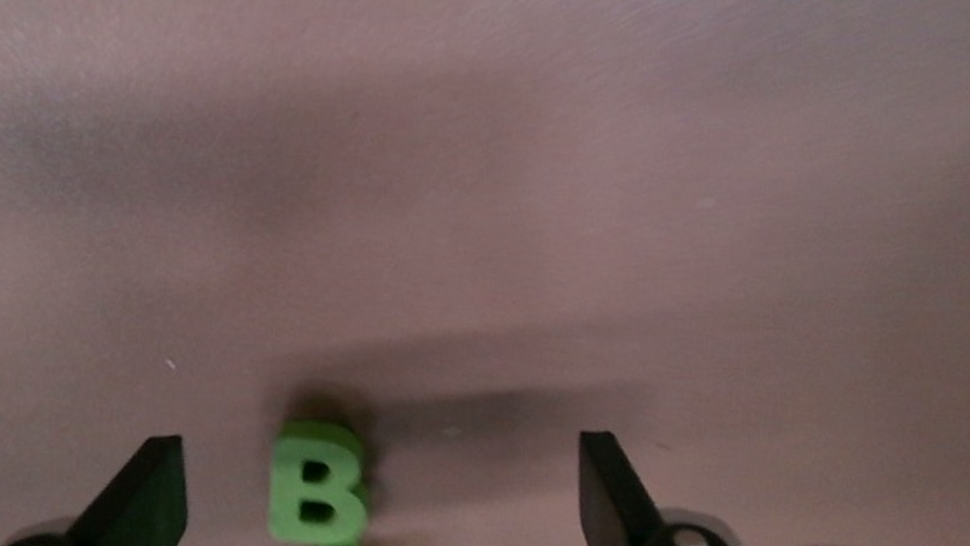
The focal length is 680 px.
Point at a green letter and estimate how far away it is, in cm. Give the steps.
Location: (315, 506)
Opposite edges: (272, 483), (360, 483)
Size in pixels = 360 - 272 = 88 px
Physical size ≈ 2.3 cm
Depth = focal length · physical size / size in pixels = 680 · 2.3 / 88 = 17.8 cm
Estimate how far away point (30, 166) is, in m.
0.160
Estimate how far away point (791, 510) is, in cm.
17.7
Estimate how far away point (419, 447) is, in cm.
17.5
